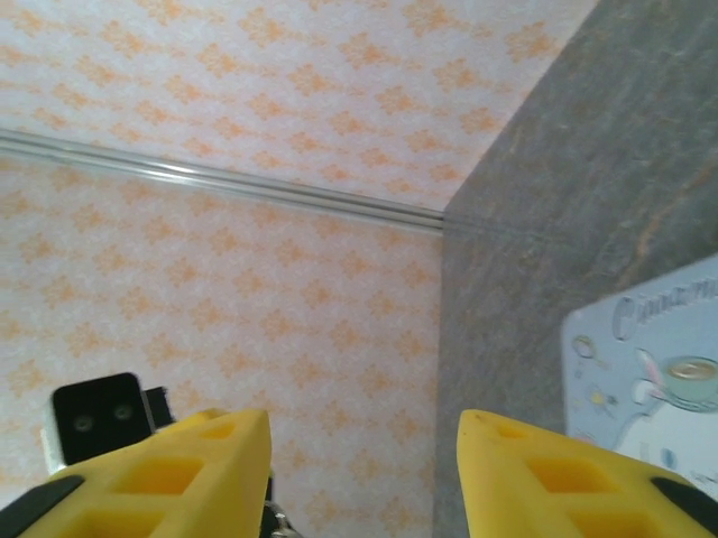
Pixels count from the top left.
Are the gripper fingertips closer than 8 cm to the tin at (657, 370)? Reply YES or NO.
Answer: NO.
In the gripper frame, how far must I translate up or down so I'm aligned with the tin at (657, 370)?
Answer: Down by 6.1 cm.
